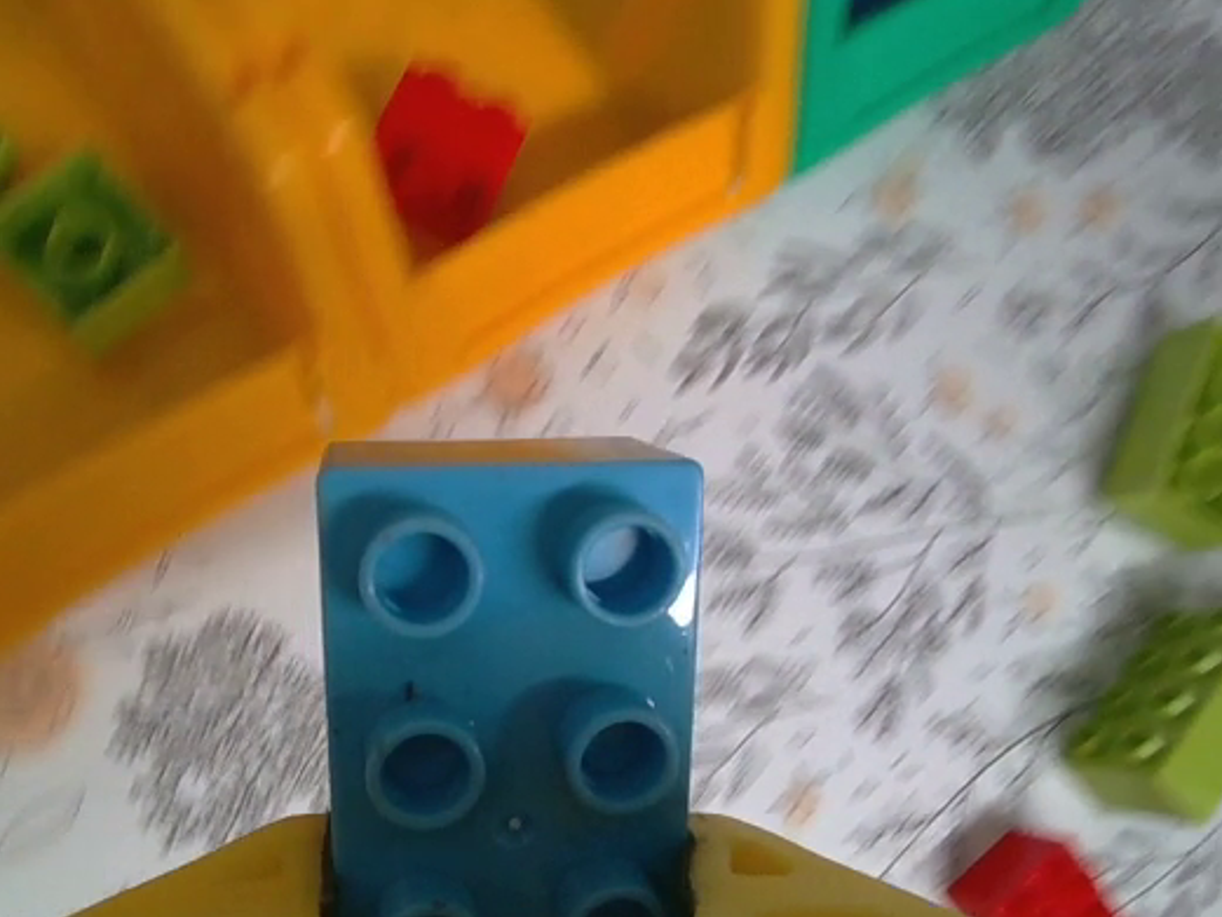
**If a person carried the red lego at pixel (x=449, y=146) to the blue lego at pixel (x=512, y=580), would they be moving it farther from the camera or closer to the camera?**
Closer

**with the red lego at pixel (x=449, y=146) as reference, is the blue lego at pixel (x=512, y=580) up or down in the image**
Down

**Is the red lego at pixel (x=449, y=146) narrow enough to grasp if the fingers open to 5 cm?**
Yes

